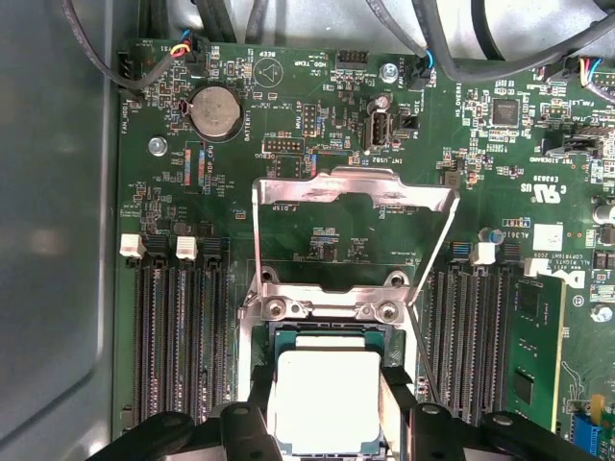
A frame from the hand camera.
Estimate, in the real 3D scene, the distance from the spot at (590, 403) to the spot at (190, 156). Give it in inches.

~8.2 inches

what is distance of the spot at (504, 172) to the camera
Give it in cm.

The spot at (504, 172) sits about 16.6 centimeters away.

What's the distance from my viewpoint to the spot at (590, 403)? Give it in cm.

Approximately 17.1 centimeters.

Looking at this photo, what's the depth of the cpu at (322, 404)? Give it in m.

Looks like 0.154 meters.

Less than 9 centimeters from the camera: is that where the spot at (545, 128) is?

No.

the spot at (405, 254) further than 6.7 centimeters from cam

Yes.

